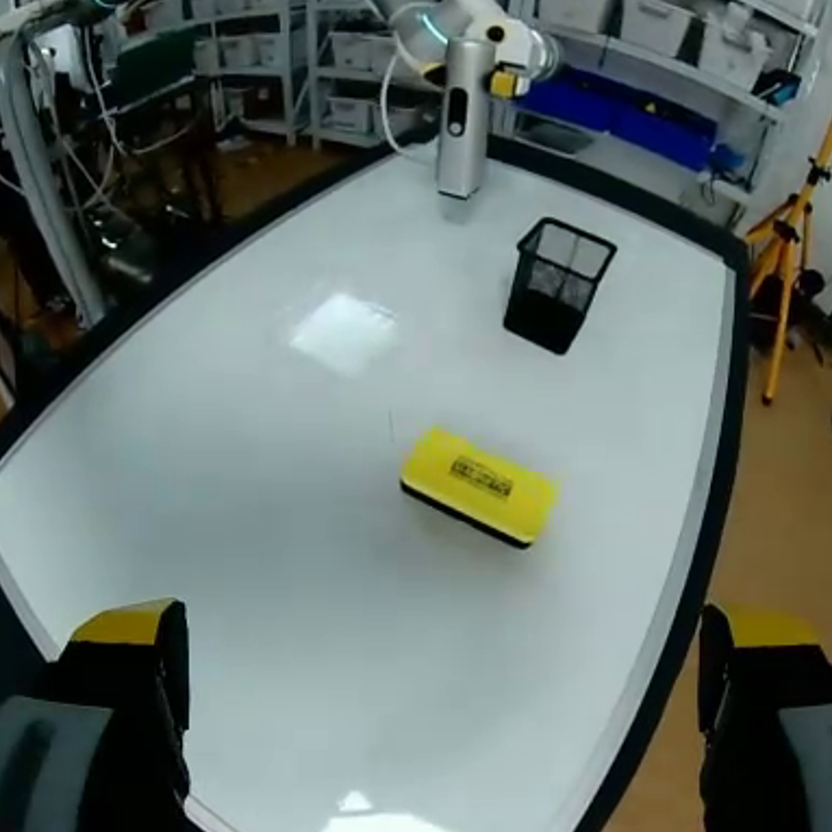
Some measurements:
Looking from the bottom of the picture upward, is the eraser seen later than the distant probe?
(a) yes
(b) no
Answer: b
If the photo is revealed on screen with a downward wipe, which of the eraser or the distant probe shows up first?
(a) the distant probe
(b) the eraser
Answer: a
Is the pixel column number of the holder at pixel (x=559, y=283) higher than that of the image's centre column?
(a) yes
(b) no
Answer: a
